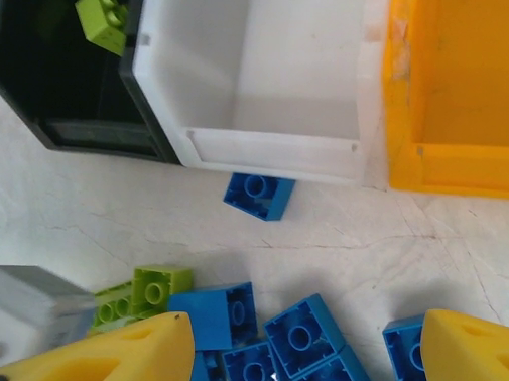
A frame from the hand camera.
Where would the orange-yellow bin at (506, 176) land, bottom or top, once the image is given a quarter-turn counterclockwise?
Top.
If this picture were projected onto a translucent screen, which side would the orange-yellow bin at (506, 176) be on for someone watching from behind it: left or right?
Left.
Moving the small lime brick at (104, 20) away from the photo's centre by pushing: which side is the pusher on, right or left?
Right.
